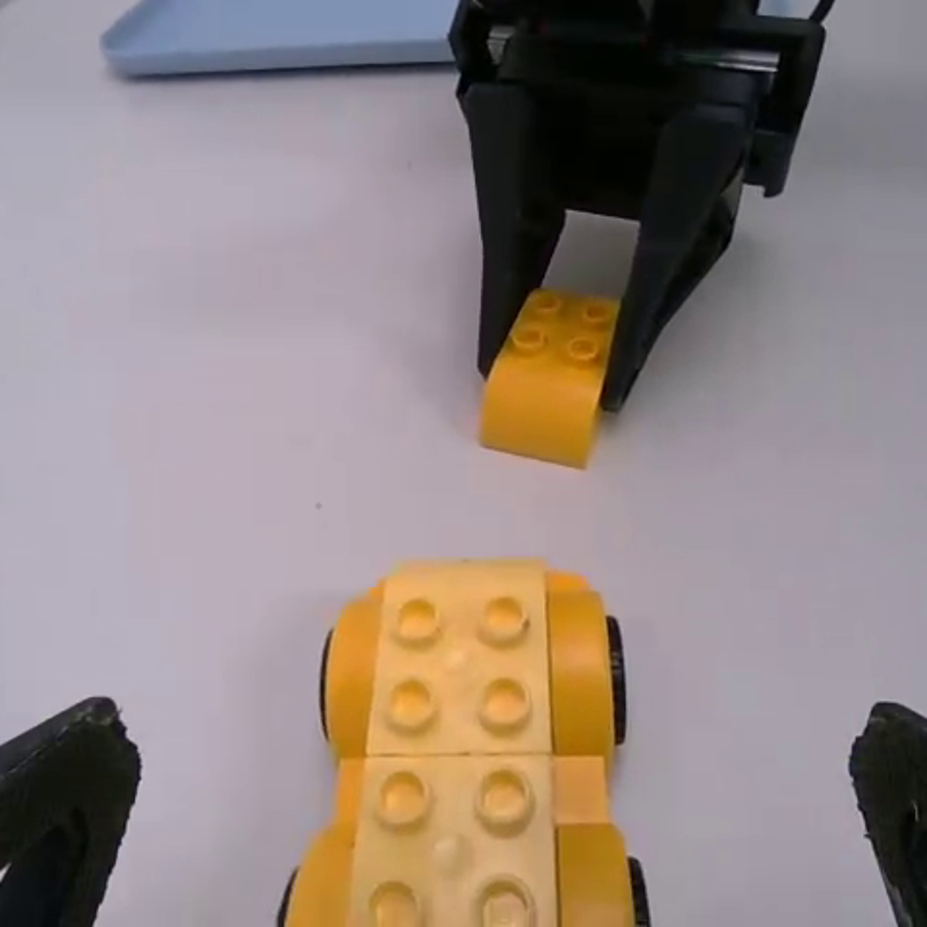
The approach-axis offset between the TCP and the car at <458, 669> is 4 centimetres.
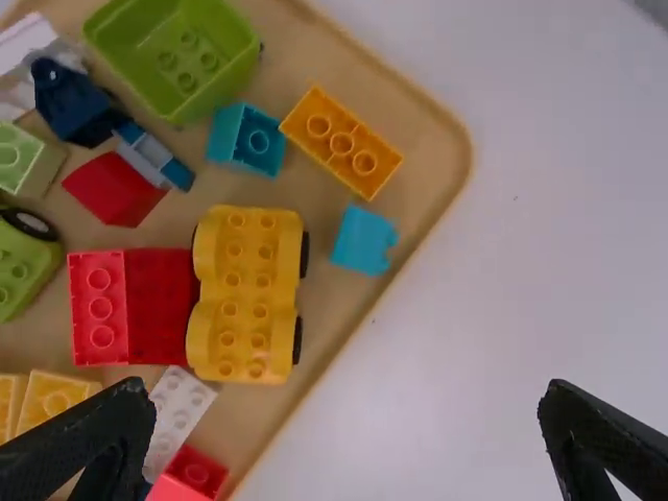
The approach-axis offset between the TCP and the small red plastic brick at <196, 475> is 8 centimetres.
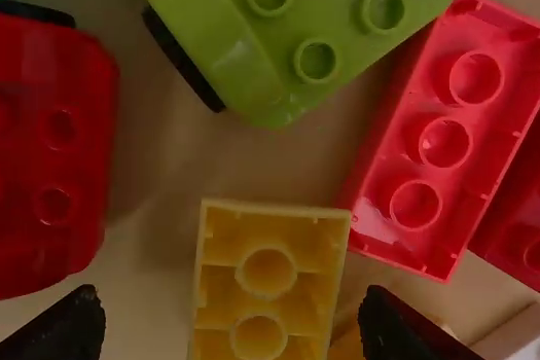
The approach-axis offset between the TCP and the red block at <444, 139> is 2 centimetres.
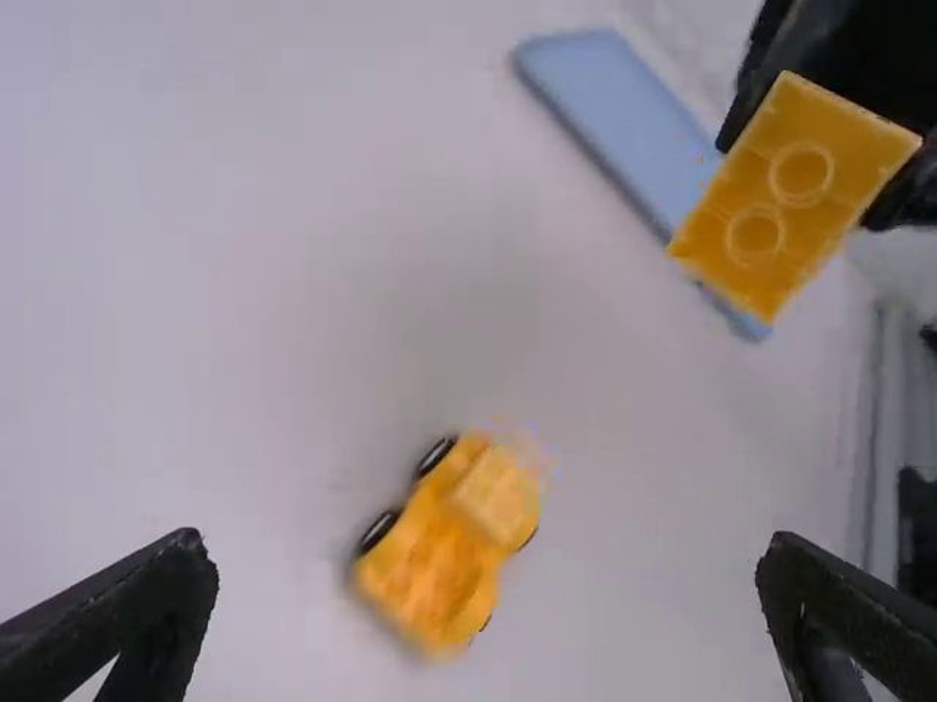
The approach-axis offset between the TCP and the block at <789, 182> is 5 centimetres.
